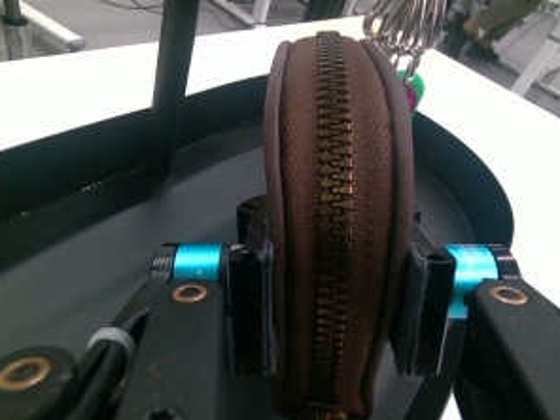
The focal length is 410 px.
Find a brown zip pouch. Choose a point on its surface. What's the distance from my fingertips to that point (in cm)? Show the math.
Where the fingertips would meet: at (324, 254), depth ~ 11.4 cm
Brown zip pouch: at (337, 122), depth ~ 8.2 cm
Forward = object depth - fingertip depth = 8.2 - 11.4 = -3.2 cm
Right of the fingertips ~ 0.0 cm
Down from the fingertips ~ -2.8 cm
Total distance = sqrt(forward**2 + right**2 + down**2) = sqrt((-3.2)**2 + 0.0**2 + (-2.8)**2) = 4.3 cm
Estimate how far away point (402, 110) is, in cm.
8.5
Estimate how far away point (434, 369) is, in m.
0.087
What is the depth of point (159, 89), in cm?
15.9
